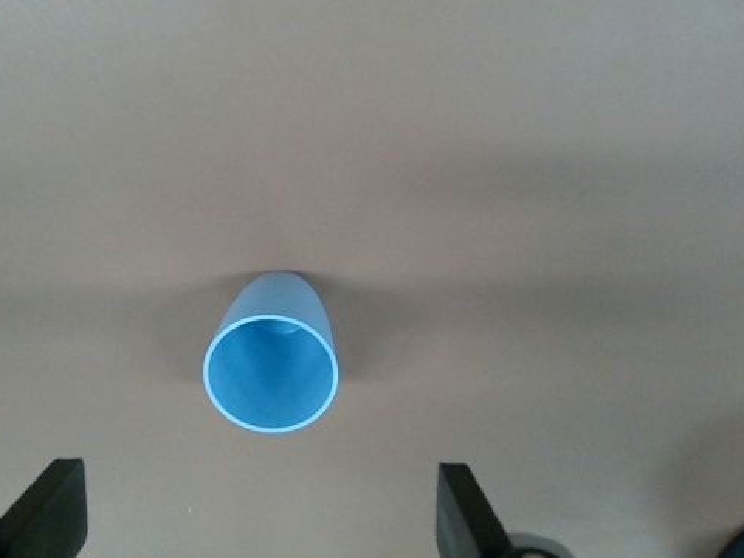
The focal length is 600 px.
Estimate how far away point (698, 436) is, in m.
0.475
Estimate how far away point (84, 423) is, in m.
0.479
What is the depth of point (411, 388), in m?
0.463
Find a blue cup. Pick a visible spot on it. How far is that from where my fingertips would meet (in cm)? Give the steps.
Where the fingertips would meet: at (266, 478), depth ~ 16.4 cm
Blue cup: at (268, 366), depth ~ 41.2 cm
Forward = object depth - fingertip depth = 41.2 - 16.4 = 24.8 cm
Right of the fingertips ~ -1.5 cm
Down from the fingertips ~ 1.3 cm
Distance = sqrt(forward**2 + right**2 + down**2) = sqrt(24.8**2 + (-1.5)**2 + 1.3**2) = 24.9 cm
